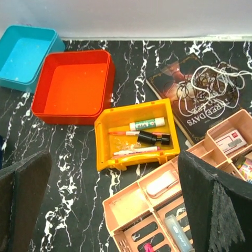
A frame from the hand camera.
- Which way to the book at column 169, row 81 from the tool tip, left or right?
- right
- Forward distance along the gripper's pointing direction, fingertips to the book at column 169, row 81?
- approximately 14.4 inches
